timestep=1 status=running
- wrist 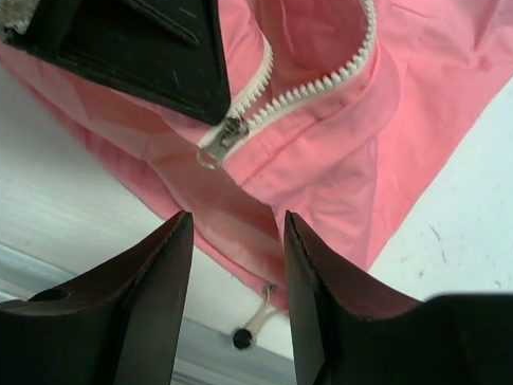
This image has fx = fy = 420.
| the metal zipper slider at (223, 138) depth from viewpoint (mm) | 170 |
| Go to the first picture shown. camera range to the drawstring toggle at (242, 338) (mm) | 311 |
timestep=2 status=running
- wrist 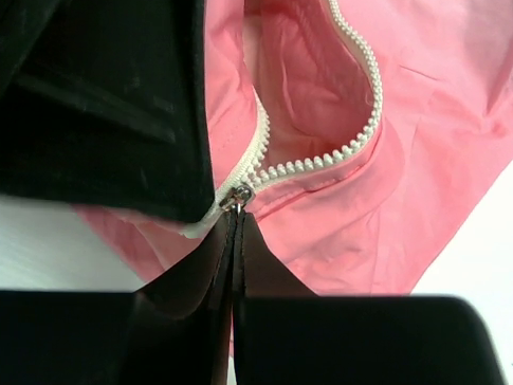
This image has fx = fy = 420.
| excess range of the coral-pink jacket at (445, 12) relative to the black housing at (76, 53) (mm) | 208 |
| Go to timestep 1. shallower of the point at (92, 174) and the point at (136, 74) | point at (136, 74) |
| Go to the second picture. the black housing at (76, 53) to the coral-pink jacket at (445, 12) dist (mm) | 290 |
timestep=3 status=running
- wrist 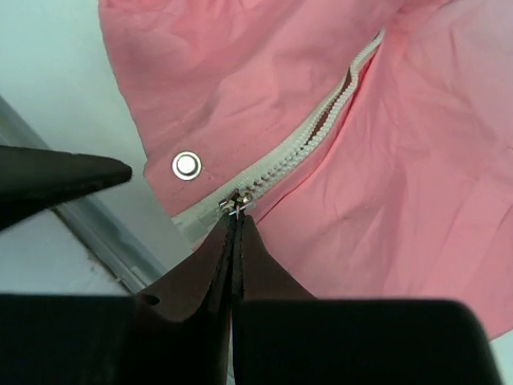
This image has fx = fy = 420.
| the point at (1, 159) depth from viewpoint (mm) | 148 |
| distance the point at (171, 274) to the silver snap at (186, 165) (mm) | 68 |
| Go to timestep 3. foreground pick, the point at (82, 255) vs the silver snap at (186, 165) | silver snap at (186, 165) |
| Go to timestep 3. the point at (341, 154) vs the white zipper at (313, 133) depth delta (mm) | 116 |
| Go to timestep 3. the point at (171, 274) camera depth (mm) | 87 |
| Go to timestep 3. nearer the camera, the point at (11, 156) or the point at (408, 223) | point at (11, 156) |
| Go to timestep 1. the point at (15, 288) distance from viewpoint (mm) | 268 |
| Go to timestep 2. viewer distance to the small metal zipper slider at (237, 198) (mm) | 147 |
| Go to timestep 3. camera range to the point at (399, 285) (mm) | 316 |
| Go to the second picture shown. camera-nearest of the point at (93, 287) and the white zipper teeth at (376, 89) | white zipper teeth at (376, 89) |
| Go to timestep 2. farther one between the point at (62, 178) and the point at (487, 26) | point at (487, 26) |
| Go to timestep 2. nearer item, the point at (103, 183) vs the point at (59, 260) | point at (103, 183) |
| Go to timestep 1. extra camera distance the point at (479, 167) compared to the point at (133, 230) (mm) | 69 |
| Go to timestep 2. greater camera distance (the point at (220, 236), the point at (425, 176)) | point at (425, 176) |
